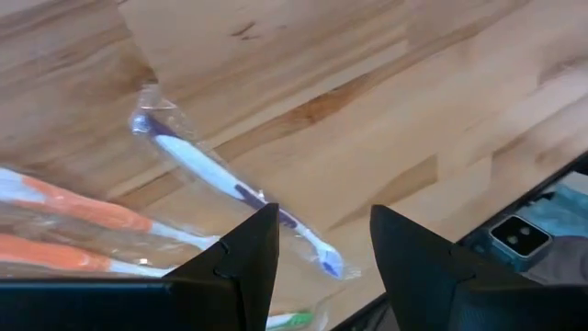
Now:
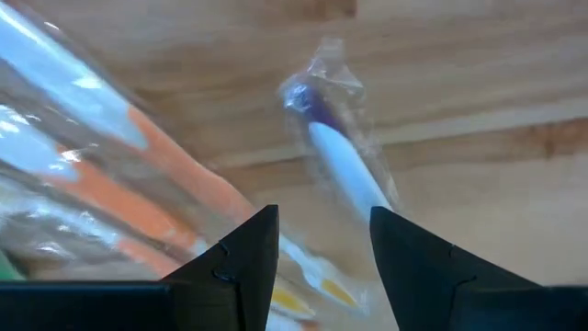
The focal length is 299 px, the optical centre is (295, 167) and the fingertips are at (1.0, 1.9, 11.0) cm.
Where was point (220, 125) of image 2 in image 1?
[97, 168]
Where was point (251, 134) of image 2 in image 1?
[123, 167]
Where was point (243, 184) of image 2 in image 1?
[133, 204]
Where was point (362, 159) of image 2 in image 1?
[205, 154]
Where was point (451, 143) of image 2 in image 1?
[253, 133]
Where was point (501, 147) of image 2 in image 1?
[283, 127]
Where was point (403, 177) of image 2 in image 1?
[237, 163]
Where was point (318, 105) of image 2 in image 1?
[154, 124]
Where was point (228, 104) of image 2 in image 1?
[97, 153]
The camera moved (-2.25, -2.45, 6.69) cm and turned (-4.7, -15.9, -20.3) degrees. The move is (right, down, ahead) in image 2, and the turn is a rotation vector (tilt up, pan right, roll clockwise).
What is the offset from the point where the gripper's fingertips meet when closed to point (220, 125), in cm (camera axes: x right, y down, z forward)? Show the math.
Match in image 1: (97, 168)
Lens distortion: small
Without the rotation = (97, 168) rotated by (4.7, 15.9, 20.3) degrees = (211, 98)
Parallax in y = 98 - 125 = -27 px
Pixels from centre = 98 - 167 = -69 px
Depth = (focal length * move down - pixels from centre * move ahead) / parallax = (299 * (-2.45) - (-69) * 6.69) / (-27) = (-732.55 - (-461.61)) / (-27) = -270.94 / (-27) = 10.0 cm
Right of the camera = (x - centre x) * depth / focal length = (220 - 295) * 10.0 / 299 = -2.5 cm
Down from the camera = (y - centre y) * depth / focal length = (125 - 167) * 10.0 / 299 = -1.4 cm
From the fingertips = (right, down, depth) - fingertips = (-2.5, -1.4, 10.0) - (1.0, 1.9, 11.0) = (-3.5, -3.3, -1.0) cm
Between the fingers? no
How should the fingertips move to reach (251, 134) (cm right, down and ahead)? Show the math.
Match in image 1: (123, 167)
Lens distortion: small
Without the rotation = (123, 167) rotated by (4.7, 15.9, 20.3) degrees = (231, 104)
Parallax in y = 104 - 134 = -30 px
Pixels from centre = 104 - 167 = -63 px
Depth = (focal length * move down - pixels from centre * move ahead) / parallax = (299 * (-2.45) - (-63) * 6.69) / (-30) = (-732.55 - (-421.47)) / (-30) = -311.08 / (-30) = 10.4 cm
Right of the camera = (x - centre x) * depth / focal length = (251 - 295) * 10.4 / 299 = -1.5 cm
Down from the camera = (y - centre y) * depth / focal length = (134 - 167) * 10.4 / 299 = -1.1 cm
From the fingertips = (right, down, depth) - fingertips = (-1.5, -1.1, 10.4) - (1.0, 1.9, 11.0) = (-2.5, -3.0, -0.6) cm
Between the fingers? no
